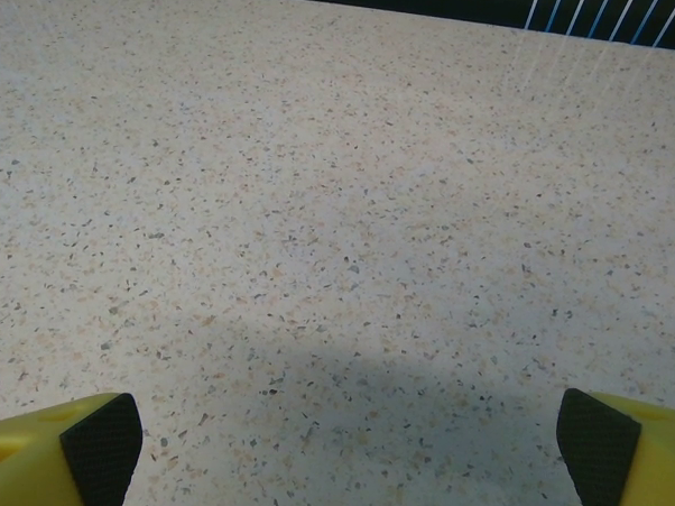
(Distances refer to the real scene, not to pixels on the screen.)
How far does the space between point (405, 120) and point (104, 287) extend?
0.659 feet

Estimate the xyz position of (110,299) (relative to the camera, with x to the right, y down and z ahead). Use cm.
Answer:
(-10.4, 2.1, 20.1)

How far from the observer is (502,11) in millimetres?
382

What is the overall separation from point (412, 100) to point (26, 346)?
10.21 inches

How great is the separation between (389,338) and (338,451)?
0.052 meters

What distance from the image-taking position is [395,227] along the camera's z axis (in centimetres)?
23.0

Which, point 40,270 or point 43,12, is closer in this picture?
point 40,270

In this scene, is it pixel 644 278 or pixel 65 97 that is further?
pixel 65 97

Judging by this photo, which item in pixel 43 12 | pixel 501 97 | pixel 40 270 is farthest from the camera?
pixel 43 12

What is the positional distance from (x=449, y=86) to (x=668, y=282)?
7.30 inches

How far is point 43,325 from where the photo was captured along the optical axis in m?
0.191

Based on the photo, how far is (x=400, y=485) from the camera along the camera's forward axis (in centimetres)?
15.6

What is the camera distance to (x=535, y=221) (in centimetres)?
23.4

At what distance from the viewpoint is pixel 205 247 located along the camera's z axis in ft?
0.719

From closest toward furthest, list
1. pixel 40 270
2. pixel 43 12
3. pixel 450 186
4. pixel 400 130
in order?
pixel 40 270
pixel 450 186
pixel 400 130
pixel 43 12

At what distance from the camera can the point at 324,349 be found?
18.7 centimetres

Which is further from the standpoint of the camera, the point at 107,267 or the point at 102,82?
the point at 102,82

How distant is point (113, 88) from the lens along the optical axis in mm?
302

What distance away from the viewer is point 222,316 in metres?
0.196

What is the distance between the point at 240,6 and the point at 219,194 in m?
0.231

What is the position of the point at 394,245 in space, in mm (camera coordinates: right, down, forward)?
(29, -4, 223)

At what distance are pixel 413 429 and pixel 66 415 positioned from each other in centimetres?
12.4

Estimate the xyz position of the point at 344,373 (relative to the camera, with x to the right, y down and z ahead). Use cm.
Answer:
(0.3, 4.9, 18.1)
